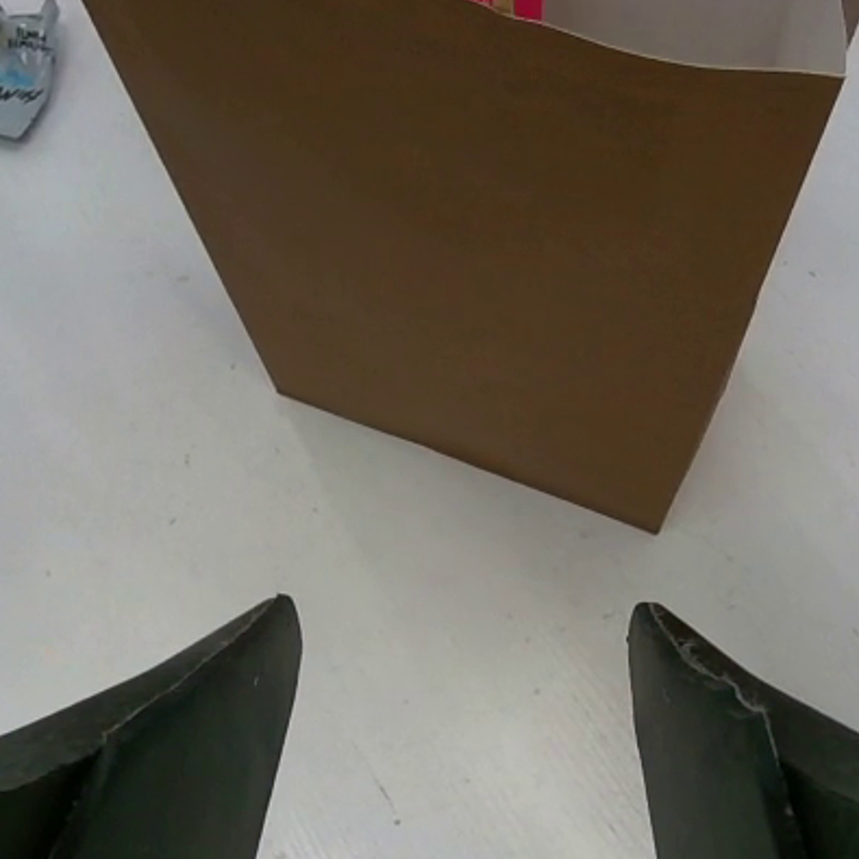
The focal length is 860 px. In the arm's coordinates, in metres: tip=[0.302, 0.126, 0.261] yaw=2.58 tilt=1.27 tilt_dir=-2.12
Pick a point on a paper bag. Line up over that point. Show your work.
Paper bag: at (490, 231)
Where the gripper would land: (502, 771)
Gap right in the picture ~ 0.001 m
Gap up in the picture ~ 0.126 m
Picture right, in the arm's axes = (cos(yaw), sin(yaw)) = (cos(2.58), sin(2.58)) = (-0.846, 0.533)
Picture up, in the arm's axes = (-sin(yaw), cos(yaw)) = (-0.533, -0.846)
Move = gap right * picture right + gap up * picture up = 0.001 * (-0.846, 0.533) + 0.126 * (-0.533, -0.846) = (-0.068, -0.106) m
Target = tip + move = (0.302, 0.126) + (-0.068, -0.106) = (0.234, 0.020) m
Distance to move = sqrt((-0.068)**2 + (-0.106)**2) = 0.126 m
Lined up already (within 0.02 m)? 0.126 >= 0.02, so no
